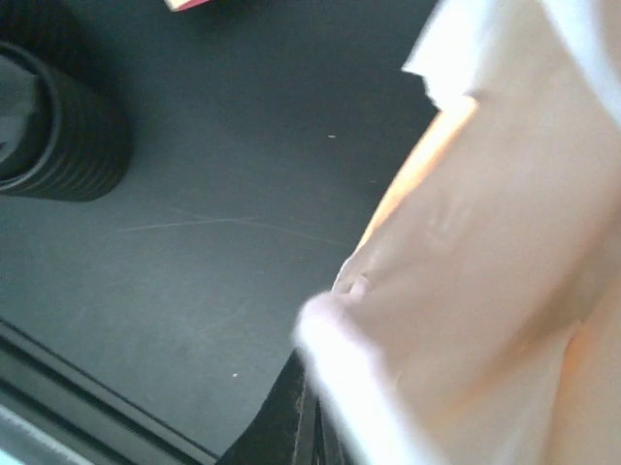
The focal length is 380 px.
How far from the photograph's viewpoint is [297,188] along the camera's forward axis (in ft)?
0.979

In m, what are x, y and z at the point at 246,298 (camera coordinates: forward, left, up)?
(0.301, 0.047, -0.052)

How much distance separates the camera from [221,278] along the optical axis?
30.2 centimetres

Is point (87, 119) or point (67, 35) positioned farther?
point (67, 35)

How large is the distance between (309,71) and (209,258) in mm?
167

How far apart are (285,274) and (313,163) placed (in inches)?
3.55

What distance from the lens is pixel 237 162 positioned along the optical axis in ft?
0.983

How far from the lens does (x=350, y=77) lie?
0.967ft

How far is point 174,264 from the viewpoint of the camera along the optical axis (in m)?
0.303

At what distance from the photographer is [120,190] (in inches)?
11.96

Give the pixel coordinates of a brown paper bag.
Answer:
[485,291]

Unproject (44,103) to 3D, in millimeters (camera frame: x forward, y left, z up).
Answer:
(215, 150, 75)

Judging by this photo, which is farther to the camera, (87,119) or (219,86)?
(219,86)

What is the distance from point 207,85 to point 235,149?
56 mm

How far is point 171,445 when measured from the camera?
30.4cm

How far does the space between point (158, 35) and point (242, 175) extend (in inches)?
5.17

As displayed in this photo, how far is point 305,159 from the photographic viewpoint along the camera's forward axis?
0.298 m
